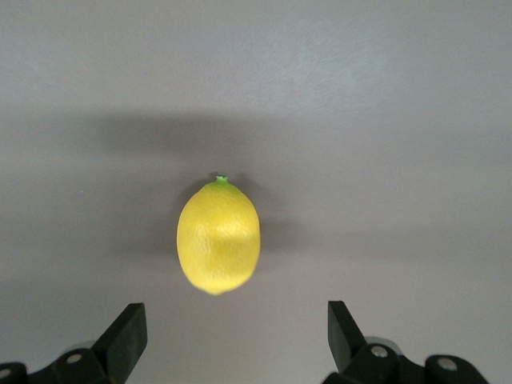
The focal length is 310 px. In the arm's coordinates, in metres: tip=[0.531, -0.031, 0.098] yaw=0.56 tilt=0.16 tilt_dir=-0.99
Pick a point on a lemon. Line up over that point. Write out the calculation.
Lemon: at (219, 236)
Spot straight below the gripper: (241, 257)
Error right in the image ≈ -0.014 m
Error up in the image ≈ 0.017 m
Image right, in the arm's axes = (cos(yaw), sin(yaw)) = (cos(0.56), sin(0.56)) = (0.847, 0.531)
Image up, in the arm's axes = (-sin(yaw), cos(yaw)) = (-0.531, 0.847)
Move = error right × image right + error up × image up = -0.014 × (0.847, 0.531) + 0.017 × (-0.531, 0.847) = (-0.021, 0.007) m
Target = tip + move = (0.531, -0.031) + (-0.021, 0.007) = (0.510, -0.024) m
Length of the move = √((-0.021)² + 0.007²) = 0.022 m
Already lined up (within 0.02 m)? 0.022 ≥ 0.02, so no
